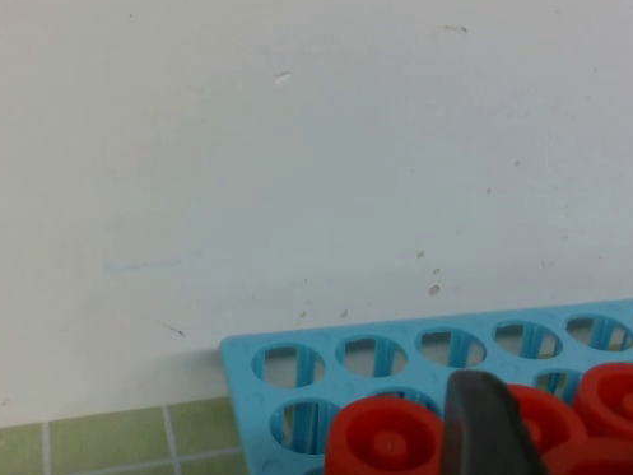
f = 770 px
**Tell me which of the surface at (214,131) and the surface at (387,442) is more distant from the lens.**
surface at (214,131)

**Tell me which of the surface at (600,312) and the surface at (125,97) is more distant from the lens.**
surface at (600,312)

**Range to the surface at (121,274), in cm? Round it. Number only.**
30

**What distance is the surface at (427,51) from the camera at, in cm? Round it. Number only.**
29

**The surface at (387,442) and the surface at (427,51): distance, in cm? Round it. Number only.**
17

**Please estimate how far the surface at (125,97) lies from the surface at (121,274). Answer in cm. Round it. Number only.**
7

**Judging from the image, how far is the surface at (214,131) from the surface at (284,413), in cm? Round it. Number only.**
10

